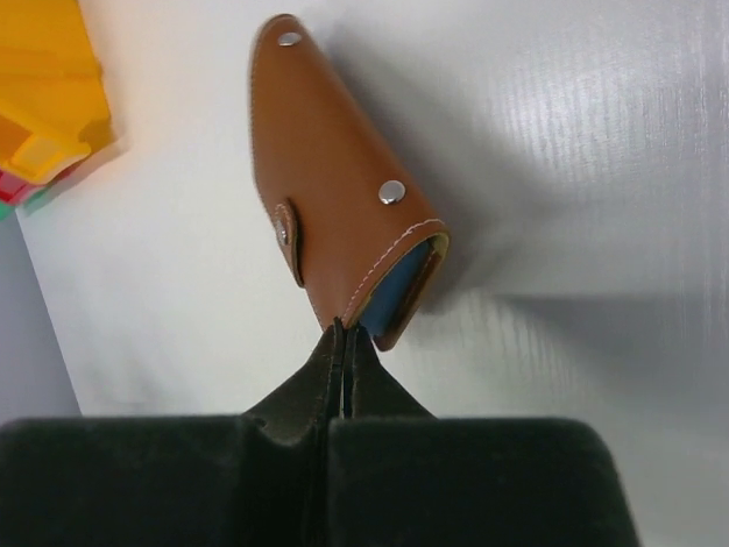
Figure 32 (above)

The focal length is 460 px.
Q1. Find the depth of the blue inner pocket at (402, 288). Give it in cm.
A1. Maybe 13.5 cm.

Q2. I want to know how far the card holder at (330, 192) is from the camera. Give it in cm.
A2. Roughly 13.7 cm.

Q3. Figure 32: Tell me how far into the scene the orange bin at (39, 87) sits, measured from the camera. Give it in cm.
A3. Maybe 28.5 cm.

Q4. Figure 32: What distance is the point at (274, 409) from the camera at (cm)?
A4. It's about 8.2 cm away.

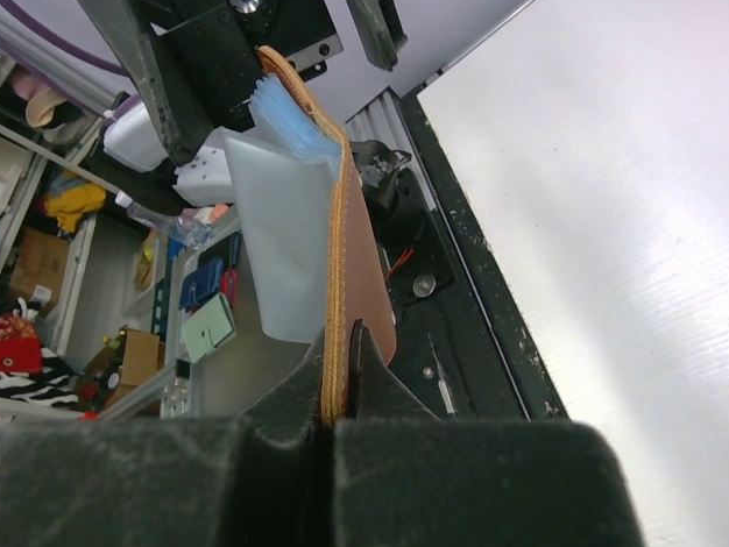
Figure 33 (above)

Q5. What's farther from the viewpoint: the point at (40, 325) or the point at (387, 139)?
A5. The point at (40, 325) is farther.

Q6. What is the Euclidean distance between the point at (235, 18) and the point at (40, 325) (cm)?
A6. Close to 218.9 cm.

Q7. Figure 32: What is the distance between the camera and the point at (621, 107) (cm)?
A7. Roughly 11.5 cm.

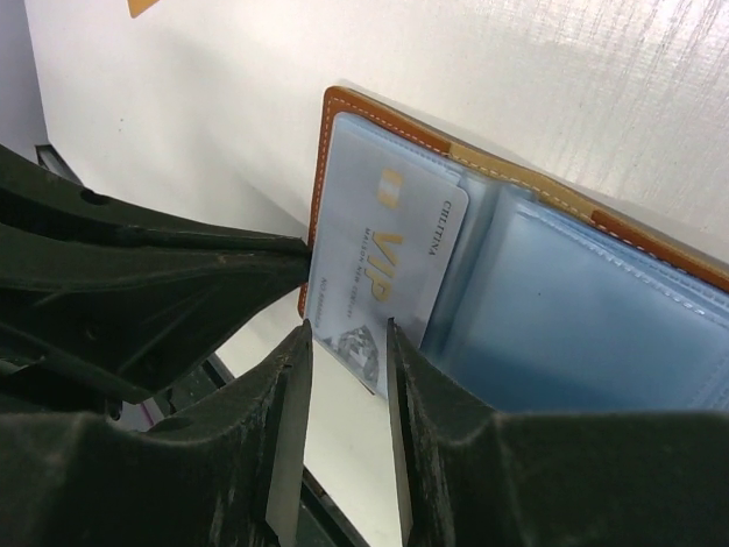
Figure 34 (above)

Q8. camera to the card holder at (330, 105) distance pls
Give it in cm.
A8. It's roughly 16.1 cm from the lens.

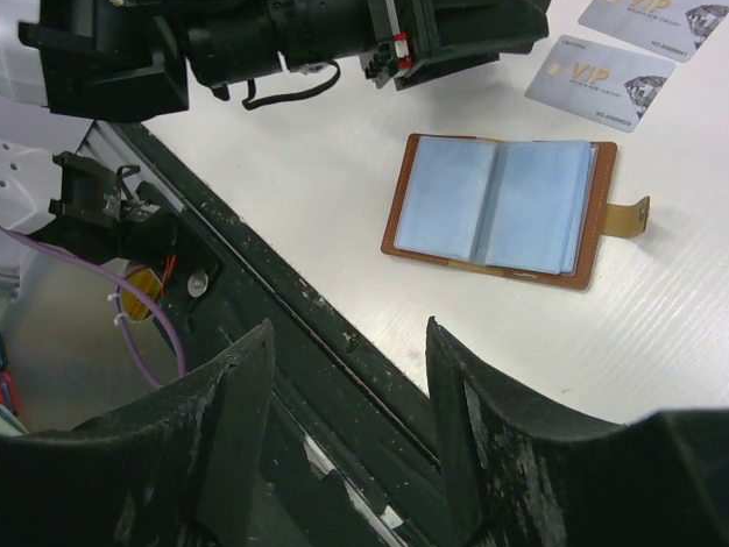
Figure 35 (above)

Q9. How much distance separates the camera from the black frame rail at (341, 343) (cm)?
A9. Looks like 39.6 cm.

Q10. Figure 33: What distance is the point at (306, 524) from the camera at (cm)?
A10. Roughly 6.1 cm from the viewpoint.

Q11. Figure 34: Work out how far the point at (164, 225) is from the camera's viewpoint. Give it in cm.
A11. 16.5 cm or so.

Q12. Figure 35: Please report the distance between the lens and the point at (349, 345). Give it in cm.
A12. Looks like 39.2 cm.

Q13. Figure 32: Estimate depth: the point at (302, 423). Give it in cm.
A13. Looks like 7.5 cm.

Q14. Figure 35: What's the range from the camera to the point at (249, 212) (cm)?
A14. It's about 48.0 cm away.

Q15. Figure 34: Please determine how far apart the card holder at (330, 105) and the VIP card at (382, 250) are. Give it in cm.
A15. That's roughly 5.5 cm.

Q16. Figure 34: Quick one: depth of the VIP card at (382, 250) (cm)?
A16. Maybe 15.2 cm.

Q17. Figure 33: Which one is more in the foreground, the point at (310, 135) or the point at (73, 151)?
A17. Closer: the point at (310, 135)

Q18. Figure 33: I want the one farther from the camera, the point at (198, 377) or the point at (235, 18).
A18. The point at (198, 377), by depth.

